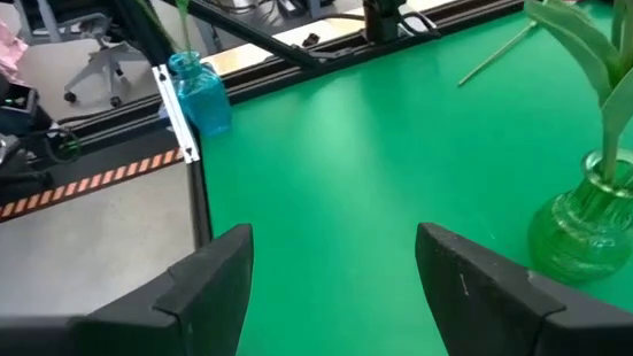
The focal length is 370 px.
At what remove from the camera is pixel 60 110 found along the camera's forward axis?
2.41 meters

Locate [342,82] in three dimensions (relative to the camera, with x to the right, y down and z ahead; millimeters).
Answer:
(44, -162, 633)

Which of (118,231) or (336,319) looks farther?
(118,231)

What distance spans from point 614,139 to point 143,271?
157.6 cm

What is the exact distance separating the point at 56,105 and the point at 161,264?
173.7 cm

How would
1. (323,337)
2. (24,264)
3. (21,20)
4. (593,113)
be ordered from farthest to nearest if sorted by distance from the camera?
(21,20) → (24,264) → (593,113) → (323,337)

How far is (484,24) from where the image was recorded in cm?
67.5

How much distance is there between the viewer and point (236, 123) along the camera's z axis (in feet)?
2.00

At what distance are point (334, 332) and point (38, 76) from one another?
135.18 inches

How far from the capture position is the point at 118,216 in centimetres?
170.4

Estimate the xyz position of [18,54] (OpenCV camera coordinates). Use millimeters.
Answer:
(-2384, -989, 2863)

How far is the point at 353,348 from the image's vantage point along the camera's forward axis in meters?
0.35

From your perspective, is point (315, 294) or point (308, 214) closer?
point (315, 294)

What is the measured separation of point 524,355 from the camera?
0.217ft

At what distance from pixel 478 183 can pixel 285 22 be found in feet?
6.82

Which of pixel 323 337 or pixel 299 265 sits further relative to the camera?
pixel 299 265

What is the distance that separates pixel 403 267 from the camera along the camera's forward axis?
15.61 inches

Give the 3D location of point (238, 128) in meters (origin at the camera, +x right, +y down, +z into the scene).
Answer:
(-0.126, -0.081, 0.598)

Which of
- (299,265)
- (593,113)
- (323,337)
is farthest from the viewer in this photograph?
(593,113)

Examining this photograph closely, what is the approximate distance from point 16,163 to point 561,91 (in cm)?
252.1

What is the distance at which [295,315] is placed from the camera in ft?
1.25

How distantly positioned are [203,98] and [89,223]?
1.52 meters

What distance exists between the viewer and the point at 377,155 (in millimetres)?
508
